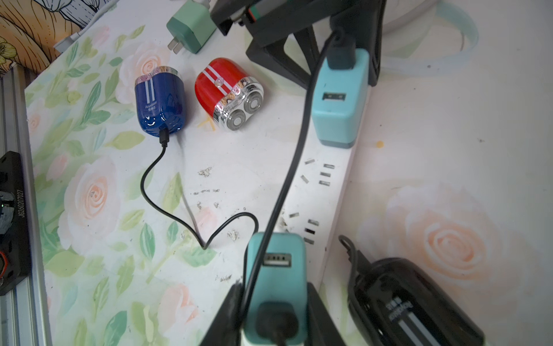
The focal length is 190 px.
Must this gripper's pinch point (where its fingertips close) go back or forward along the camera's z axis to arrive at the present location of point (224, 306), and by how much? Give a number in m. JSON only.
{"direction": "back", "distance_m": 0.020}

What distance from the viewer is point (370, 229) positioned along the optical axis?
0.156 meters

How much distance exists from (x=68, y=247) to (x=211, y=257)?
0.668 ft

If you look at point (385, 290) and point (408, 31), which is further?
point (408, 31)

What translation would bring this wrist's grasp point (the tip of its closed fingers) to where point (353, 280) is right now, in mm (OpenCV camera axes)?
(53, 10, 32)

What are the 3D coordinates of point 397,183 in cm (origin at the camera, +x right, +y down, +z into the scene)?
(10.4, 0.2, 15.9)

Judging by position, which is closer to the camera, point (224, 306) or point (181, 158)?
point (224, 306)

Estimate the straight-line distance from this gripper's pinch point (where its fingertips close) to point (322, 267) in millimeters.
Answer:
58

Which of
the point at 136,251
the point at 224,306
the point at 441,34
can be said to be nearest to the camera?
the point at 224,306

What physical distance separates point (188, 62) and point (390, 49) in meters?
0.239

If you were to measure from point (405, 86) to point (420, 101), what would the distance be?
1.9 centimetres

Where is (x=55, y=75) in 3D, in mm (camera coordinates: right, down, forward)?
(-387, -177, 348)

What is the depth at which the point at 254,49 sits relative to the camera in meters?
0.136

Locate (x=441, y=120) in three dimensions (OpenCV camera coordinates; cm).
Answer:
(14.2, -4.7, 16.1)

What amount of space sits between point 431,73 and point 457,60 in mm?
22

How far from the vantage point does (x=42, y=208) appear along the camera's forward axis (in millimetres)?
273

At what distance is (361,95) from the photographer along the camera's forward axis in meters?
0.112

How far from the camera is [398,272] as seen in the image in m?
0.121

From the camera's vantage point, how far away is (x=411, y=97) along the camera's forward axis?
0.562 feet

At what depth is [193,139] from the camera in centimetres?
22.6

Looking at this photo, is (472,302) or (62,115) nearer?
(472,302)

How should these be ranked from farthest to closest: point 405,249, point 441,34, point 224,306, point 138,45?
1. point 138,45
2. point 441,34
3. point 405,249
4. point 224,306

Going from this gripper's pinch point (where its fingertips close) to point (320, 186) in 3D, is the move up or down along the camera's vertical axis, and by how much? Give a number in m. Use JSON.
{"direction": "up", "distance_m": 0.047}

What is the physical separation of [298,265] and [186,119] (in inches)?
8.50

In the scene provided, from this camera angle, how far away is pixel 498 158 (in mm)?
145

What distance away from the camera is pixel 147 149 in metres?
0.243

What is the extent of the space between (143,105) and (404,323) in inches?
11.34
